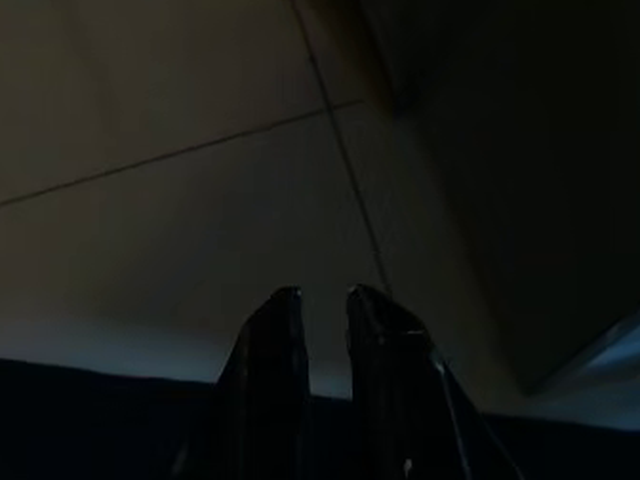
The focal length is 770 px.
> What's the distance to the spot at [591, 341] from the camera position? No need to be exact. Tell me briefly.
Maybe 48 centimetres.
> What's the depth of the spot at [2, 149] in this frame? No need to be exact. Tell me briefly.
Estimated at 81 centimetres.
> What distance is the spot at [191, 130] from the camera at? No need to be exact. Tell me briefly.
81 centimetres.
> Judge whether the spot at [60, 79] lies more than 200 centimetres away from the camera. Return a boolean.
false
> Need the closer of the spot at [450, 397] and the spot at [54, 160] to the camera. Answer in a sentence.
The spot at [450, 397] is the nearer one.
> Estimate the camera's range to the spot at [439, 366]. No need to be exact. Answer in a sentence.
Its depth is about 9 centimetres.
